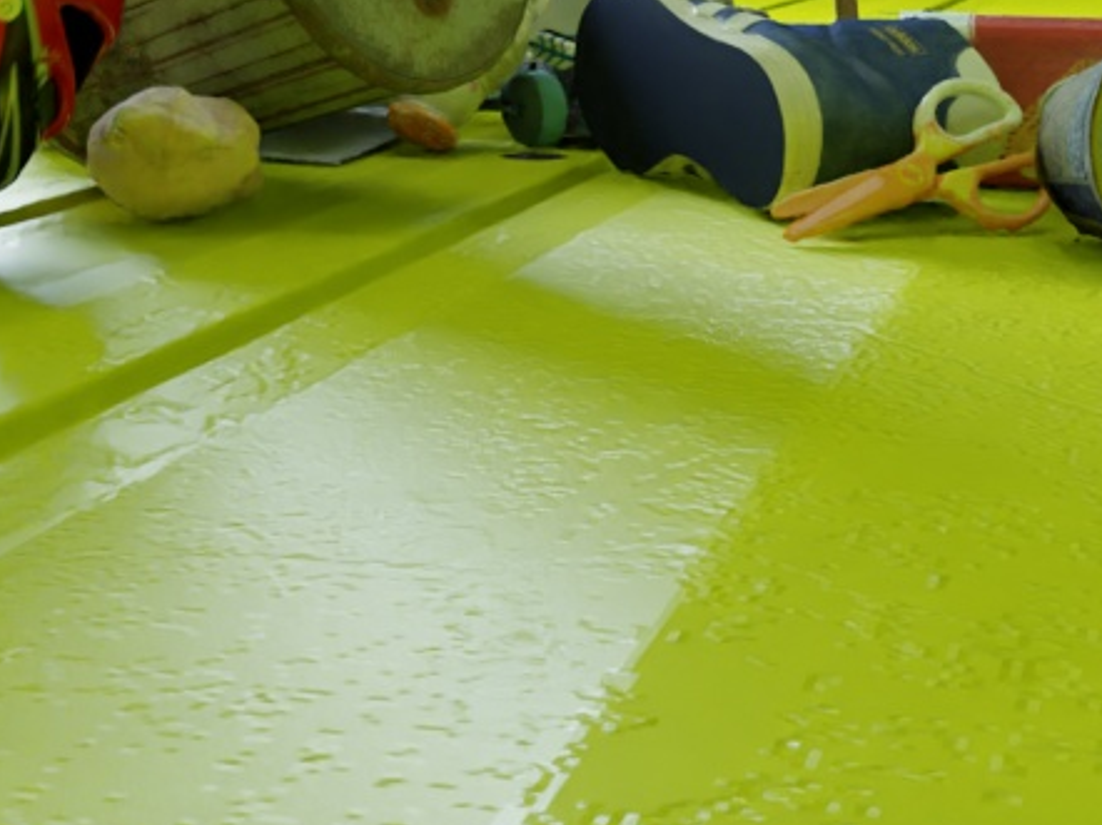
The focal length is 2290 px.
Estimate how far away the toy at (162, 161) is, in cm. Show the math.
Edges: (85, 153), (260, 153)
Physical size parallel to the image plane ≈ 6.6 cm
Size in the image = 260 − 85 = 175 px
Distance = focal length × physical size ÷ size in the image = 2290 × 6.6 ÷ 175 = 86.4 cm
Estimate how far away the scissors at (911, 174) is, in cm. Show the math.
Edges: (768, 213), (1051, 200)
Physical size parallel to the image plane ≈ 10.9 cm
Size in the image = √((1051 − 768)² + (213 − 200)²) = 283 px
Distance = focal length × physical size ÷ size in the image = 2290 × 10.9 ÷ 283 = 88.2 cm
